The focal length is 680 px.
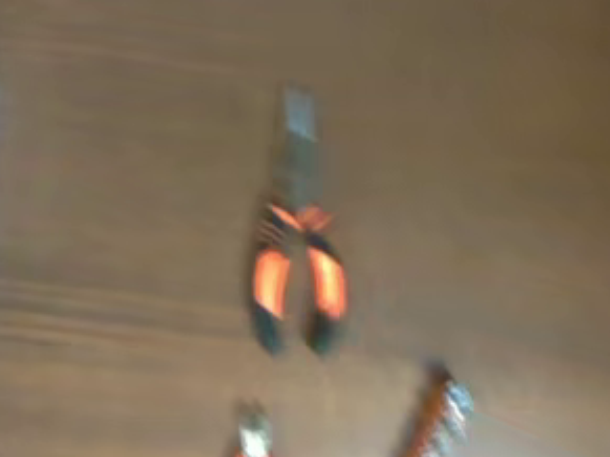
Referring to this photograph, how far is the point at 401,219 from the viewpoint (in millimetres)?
449

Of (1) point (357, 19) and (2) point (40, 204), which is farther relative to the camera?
(1) point (357, 19)

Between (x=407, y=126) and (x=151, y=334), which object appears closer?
(x=151, y=334)

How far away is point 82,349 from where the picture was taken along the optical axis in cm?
41.8

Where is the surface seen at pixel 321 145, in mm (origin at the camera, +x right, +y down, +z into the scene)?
(12, -54, 449)

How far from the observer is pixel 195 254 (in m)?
0.432

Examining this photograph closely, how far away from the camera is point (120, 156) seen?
43.4cm

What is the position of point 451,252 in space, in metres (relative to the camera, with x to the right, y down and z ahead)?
(0.098, 0.016, 0.450)

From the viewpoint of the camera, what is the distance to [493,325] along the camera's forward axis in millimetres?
448

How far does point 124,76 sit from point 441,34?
212 millimetres

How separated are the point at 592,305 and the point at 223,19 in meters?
0.313

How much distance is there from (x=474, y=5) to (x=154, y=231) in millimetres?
267

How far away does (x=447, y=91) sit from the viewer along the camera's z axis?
46.2cm

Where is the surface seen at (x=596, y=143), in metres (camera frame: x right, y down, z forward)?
(0.205, -0.060, 0.470)

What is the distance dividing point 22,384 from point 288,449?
0.546 ft

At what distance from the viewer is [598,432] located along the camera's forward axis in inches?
17.63

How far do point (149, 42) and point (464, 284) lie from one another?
0.258 meters

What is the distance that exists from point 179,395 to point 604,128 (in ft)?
1.118

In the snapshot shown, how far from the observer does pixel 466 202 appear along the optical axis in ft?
1.493

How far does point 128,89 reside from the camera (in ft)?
1.441
